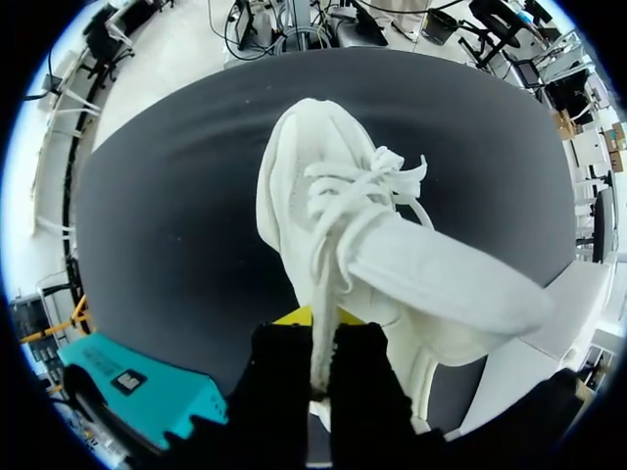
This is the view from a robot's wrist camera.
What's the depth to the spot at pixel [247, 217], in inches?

Approx. 7.8 in.

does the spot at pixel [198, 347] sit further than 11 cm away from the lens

Yes.

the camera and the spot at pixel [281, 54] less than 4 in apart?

No.

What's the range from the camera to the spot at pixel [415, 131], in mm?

Approx. 192 mm.

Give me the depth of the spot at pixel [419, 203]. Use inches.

Approx. 7.6 in.

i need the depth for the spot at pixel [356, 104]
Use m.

Approx. 0.194 m.

